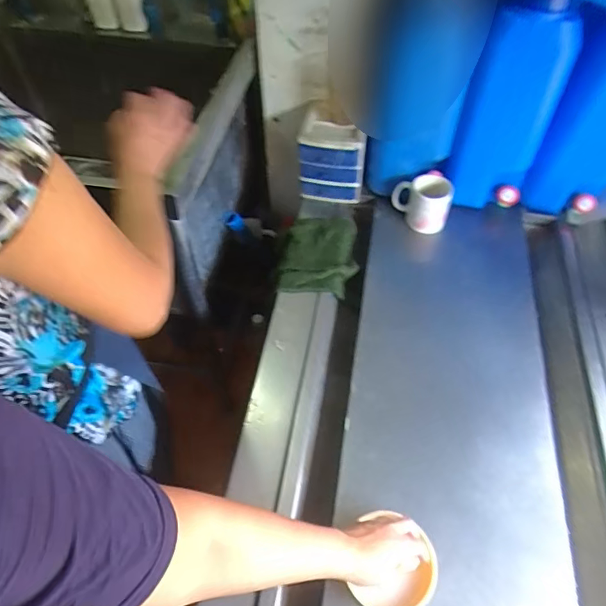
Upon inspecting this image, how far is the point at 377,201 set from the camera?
1056mm

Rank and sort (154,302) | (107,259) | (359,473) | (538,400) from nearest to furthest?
(107,259), (154,302), (359,473), (538,400)

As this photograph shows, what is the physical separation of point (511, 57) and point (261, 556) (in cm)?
82.5

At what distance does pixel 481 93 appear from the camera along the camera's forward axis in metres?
0.838

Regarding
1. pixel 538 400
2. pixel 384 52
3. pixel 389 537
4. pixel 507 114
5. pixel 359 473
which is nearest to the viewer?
pixel 389 537

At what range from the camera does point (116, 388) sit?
644 millimetres

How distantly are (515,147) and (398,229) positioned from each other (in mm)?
273

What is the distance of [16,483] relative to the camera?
0.193 m

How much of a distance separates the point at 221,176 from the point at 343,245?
12.74 inches

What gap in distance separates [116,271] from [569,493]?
2.509ft

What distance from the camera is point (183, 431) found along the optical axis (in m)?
1.187

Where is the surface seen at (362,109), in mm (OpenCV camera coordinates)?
(148, -477, 1152)

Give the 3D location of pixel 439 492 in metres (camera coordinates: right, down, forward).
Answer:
(0.201, 0.280, 0.687)

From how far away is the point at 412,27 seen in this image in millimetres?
942

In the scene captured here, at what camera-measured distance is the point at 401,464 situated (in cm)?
71.4

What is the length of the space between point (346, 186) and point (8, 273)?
76.2 cm

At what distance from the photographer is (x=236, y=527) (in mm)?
372

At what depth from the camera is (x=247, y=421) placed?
0.772 metres

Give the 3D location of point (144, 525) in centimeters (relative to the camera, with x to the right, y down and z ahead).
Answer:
(-9.3, 13.0, 27.3)

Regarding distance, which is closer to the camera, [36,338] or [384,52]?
[36,338]

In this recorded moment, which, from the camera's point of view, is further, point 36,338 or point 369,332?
point 369,332

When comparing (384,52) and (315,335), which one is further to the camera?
(384,52)

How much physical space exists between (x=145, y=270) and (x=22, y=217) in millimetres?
138
